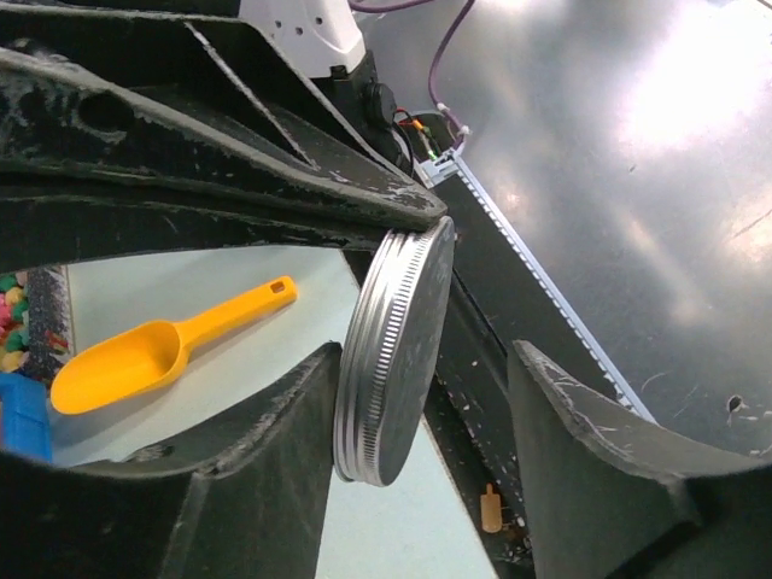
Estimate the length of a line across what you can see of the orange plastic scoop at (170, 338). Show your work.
Actual span ≈ 4.9 cm
Endpoints: (163, 321), (184, 368)
Span in the image = √((184 − 163)² + (368 − 321)²) = 51 px
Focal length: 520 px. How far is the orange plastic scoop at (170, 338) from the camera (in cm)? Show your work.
Distance from the camera = focal length × actual span ÷ span in the image = 520 × 4.9 ÷ 51 = 50.0 cm
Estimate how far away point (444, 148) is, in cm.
56.0
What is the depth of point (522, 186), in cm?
52.0
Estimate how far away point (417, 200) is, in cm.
13.9
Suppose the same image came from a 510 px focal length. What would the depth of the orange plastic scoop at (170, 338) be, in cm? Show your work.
Distance from the camera = focal length × actual span ÷ span in the image = 510 × 4.9 ÷ 51 = 49.0 cm
